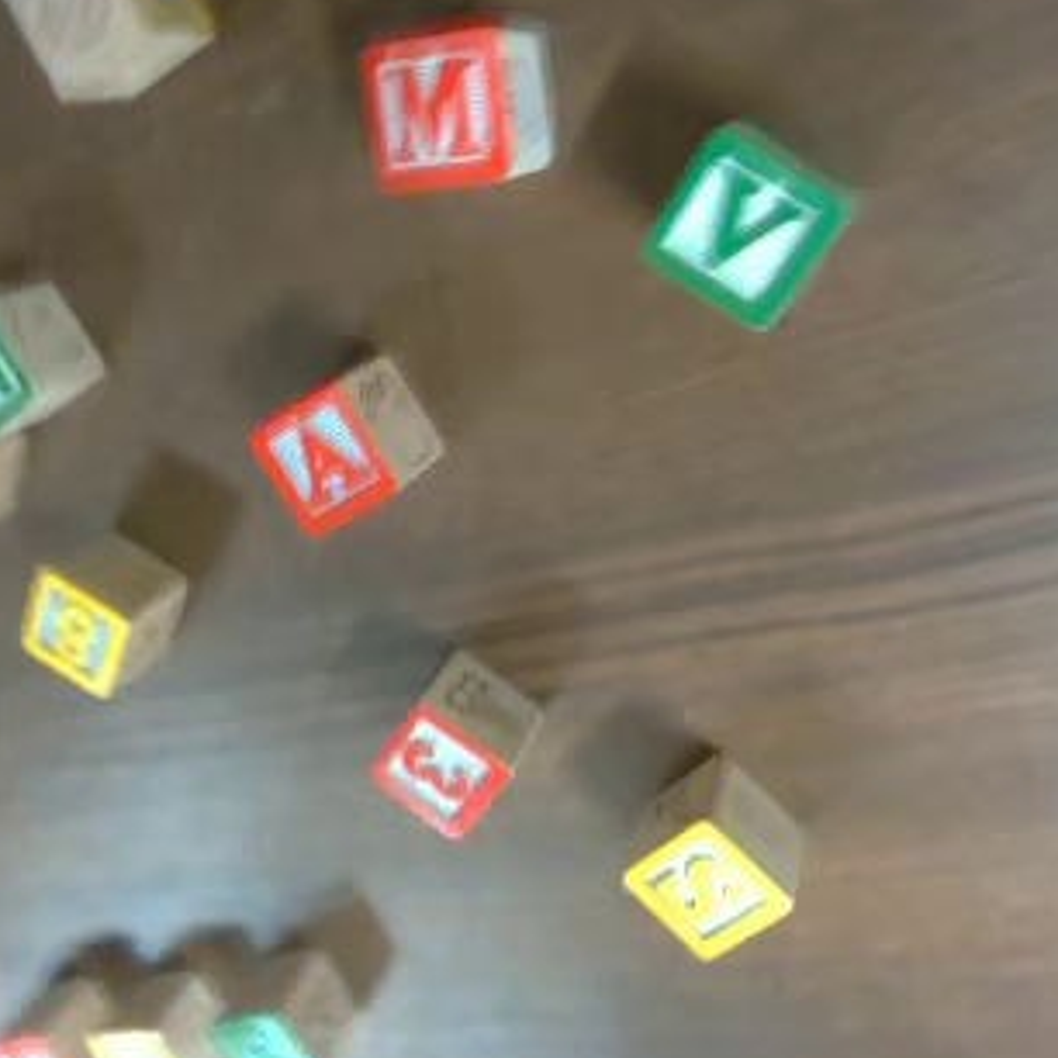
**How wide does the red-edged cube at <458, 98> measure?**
Approximately 4.0 cm

